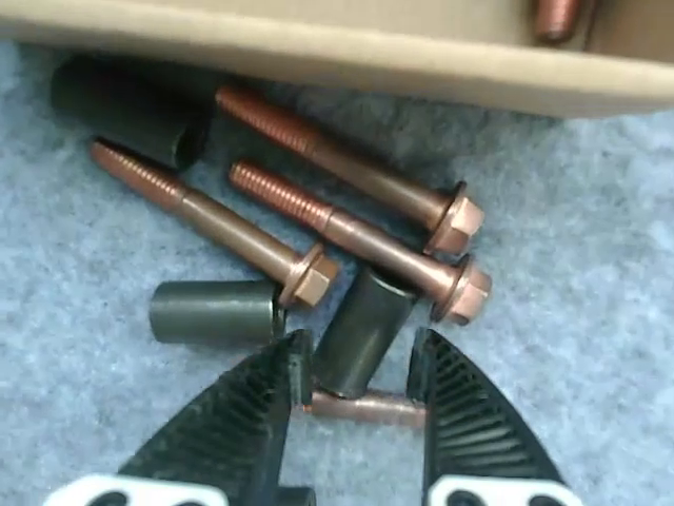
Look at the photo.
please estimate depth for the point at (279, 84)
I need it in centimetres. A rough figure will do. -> about 13 centimetres
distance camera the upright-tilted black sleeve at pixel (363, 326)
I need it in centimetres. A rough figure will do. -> about 12 centimetres
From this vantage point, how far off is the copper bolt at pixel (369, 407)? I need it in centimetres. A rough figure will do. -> about 13 centimetres
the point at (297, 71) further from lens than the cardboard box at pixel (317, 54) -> yep
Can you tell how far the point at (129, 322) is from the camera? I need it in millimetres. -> about 147 millimetres
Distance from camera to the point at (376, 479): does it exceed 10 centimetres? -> yep
